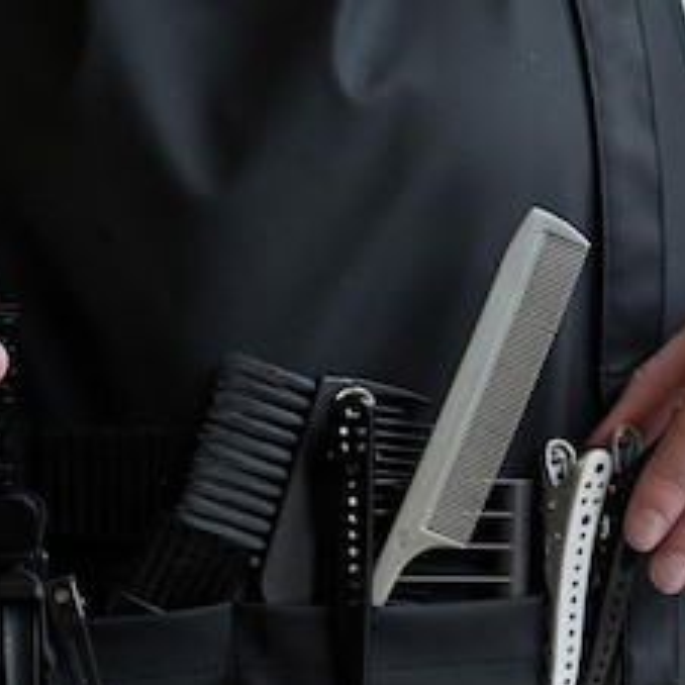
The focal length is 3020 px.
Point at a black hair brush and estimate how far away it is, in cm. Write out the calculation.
Location: (225, 492)
Endpoints: (171, 607), (283, 371)
Apparent size = √((283 - 171)² + (607 - 371)²) = 261 px
Physical size ≈ 9.5 cm
Distance = focal length · physical size / apparent size = 3020 · 9.5 / 261 = 109.9 cm
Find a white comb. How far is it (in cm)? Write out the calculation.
Location: (486, 395)
Endpoints: (383, 604), (562, 219)
Apparent size = √((562 - 383)² + (604 - 219)²) = 425 px
Physical size ≈ 15.2 cm
Distance = focal length · physical size / apparent size = 3020 · 15.2 / 425 = 108.0 cm
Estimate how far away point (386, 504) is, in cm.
109.7
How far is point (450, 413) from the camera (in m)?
1.075
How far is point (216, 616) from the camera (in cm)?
109.0
